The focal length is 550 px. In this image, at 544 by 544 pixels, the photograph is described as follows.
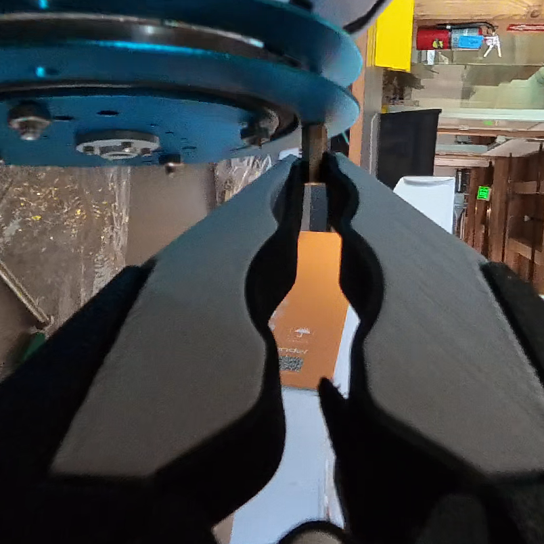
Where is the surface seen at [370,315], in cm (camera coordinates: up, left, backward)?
(-0.7, -1.8, -9.4)

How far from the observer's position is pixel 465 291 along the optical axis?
3.43 inches

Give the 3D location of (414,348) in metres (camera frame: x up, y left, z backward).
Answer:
(-0.010, -0.021, -0.079)

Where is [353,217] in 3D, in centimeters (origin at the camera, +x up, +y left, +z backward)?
(1.1, -1.7, -10.6)

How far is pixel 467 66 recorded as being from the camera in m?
4.041

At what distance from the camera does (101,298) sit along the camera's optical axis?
92mm

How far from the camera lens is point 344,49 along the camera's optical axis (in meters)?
0.109

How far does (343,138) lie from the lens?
1.217m

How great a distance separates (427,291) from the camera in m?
0.088

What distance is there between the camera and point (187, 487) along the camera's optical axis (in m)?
0.070

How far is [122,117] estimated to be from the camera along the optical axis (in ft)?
0.369

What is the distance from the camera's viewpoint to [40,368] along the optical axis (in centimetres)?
8.2
